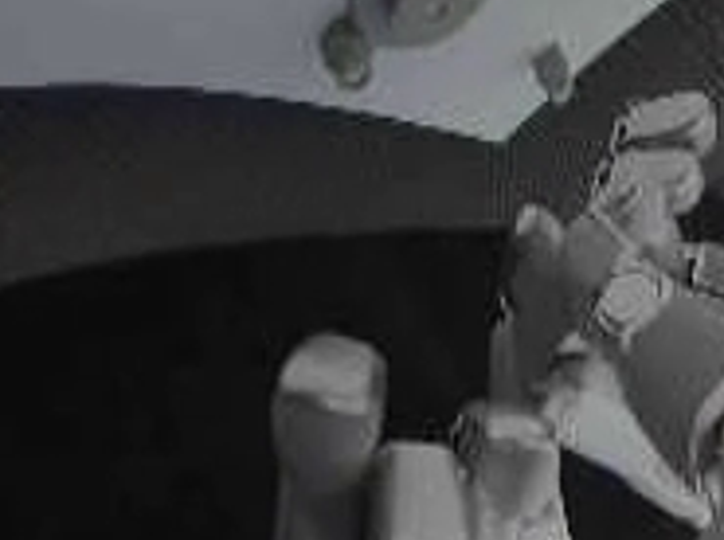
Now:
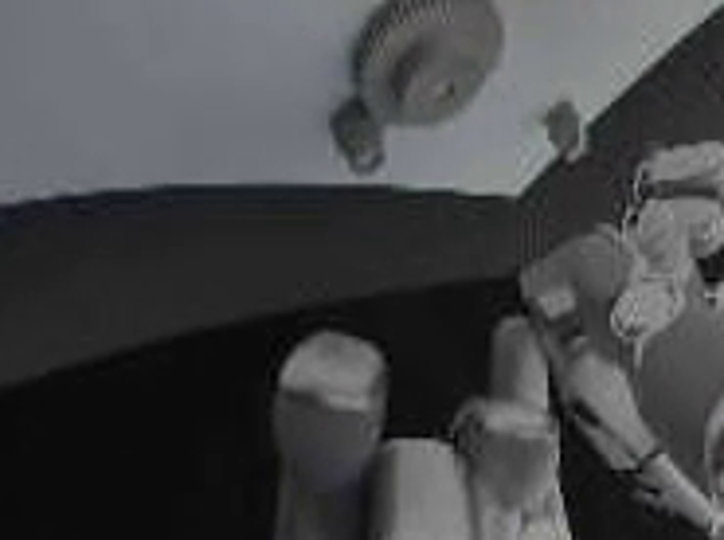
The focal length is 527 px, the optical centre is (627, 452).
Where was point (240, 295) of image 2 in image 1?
[220, 214]
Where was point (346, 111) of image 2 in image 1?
[336, 25]
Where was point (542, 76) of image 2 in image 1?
[533, 11]
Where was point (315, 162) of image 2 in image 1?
[302, 75]
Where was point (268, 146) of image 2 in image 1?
[258, 55]
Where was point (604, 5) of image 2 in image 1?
out of view
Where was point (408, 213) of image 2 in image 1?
[392, 144]
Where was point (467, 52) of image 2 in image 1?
out of view
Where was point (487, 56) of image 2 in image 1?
out of view
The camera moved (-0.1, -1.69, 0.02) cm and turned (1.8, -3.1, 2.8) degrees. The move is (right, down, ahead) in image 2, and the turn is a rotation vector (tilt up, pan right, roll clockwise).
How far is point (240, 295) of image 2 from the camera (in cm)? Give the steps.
In image 1: (220, 214)
Lens distortion: too large to triangulate
Depth ≈ 24.5 cm
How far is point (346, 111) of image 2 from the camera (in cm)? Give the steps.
In image 1: (336, 25)
Lens distortion: too large to triangulate
Depth ≈ 17.9 cm
